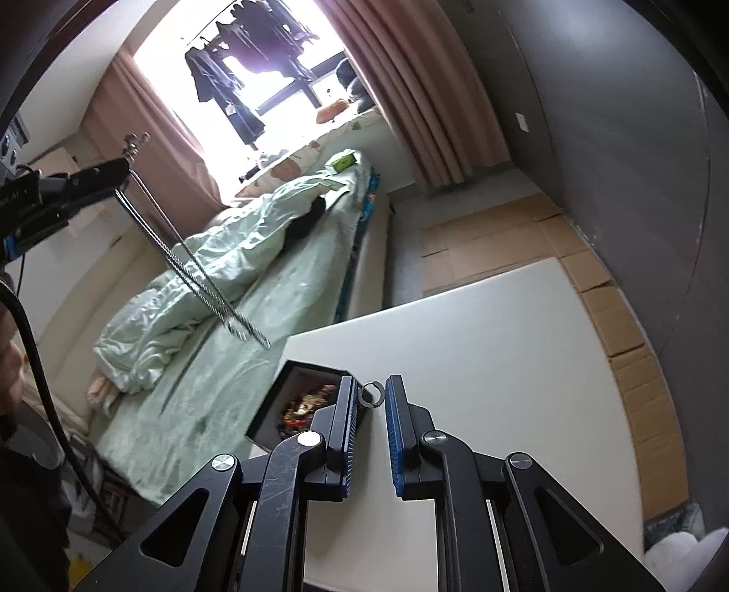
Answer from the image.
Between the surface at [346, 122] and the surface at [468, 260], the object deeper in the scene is the surface at [346, 122].
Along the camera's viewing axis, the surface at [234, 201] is 173.6 centimetres out.
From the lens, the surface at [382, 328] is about 37.8 centimetres away.
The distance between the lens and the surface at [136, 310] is 107.1 centimetres.
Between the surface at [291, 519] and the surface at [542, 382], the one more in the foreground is the surface at [291, 519].
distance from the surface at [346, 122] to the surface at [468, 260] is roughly 110.5 centimetres
